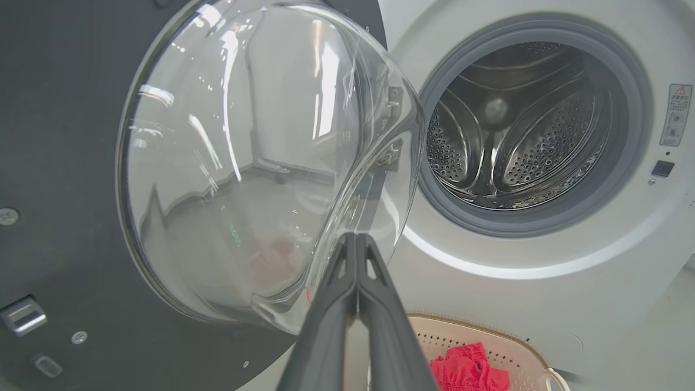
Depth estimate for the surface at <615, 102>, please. 0.354 m
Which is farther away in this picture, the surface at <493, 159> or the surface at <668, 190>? The surface at <493, 159>
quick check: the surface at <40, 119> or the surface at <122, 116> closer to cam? The surface at <40, 119>
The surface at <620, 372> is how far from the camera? 0.566 m
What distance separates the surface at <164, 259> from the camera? 0.153 m
